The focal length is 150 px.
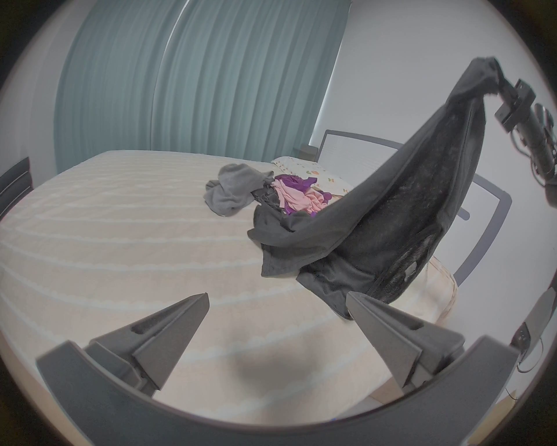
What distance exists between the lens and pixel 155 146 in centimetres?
115.5

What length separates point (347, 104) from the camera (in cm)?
104.5

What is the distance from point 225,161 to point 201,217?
0.770 meters

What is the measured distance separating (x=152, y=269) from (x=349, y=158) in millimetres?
1268

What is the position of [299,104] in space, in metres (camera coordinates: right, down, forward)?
(0.236, -1.283, 1.366)

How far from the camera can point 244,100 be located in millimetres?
1193

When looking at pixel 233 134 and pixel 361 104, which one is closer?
pixel 361 104

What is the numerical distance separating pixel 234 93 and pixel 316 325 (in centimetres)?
174.3

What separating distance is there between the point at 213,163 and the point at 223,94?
2.812ft

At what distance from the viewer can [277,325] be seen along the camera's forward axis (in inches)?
8.07

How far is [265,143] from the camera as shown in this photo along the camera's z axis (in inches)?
60.09

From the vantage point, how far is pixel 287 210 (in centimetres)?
53.7

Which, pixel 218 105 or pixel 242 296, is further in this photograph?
pixel 218 105

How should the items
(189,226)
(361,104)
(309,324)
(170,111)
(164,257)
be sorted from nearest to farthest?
(309,324) < (164,257) < (189,226) < (361,104) < (170,111)

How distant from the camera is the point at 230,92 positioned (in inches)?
43.69

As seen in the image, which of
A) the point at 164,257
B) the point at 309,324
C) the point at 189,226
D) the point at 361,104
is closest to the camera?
the point at 309,324

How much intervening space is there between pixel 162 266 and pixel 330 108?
1.786m

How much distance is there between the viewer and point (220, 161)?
99.5 centimetres

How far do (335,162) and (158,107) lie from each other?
1737 millimetres

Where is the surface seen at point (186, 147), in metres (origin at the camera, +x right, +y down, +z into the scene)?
(-0.932, -0.762, 1.281)

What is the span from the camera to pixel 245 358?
15.2 centimetres

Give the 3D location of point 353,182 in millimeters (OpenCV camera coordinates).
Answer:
(546, -295, 1004)

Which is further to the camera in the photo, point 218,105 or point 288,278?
point 218,105
